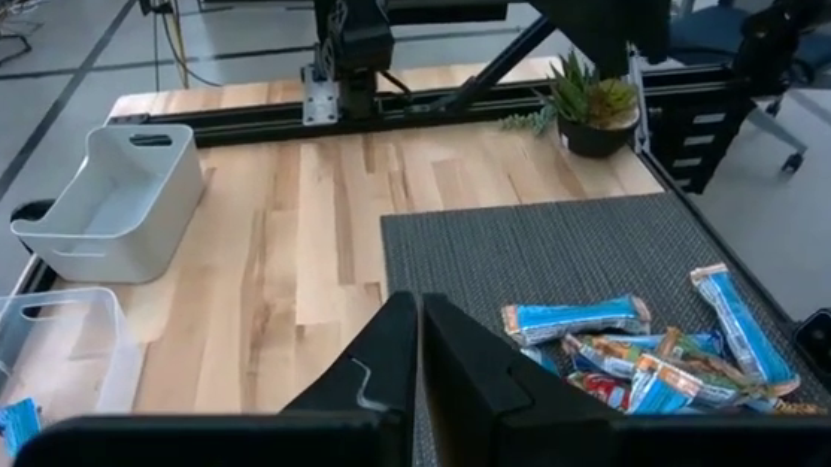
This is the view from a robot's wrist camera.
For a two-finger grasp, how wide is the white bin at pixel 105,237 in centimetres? 22.1
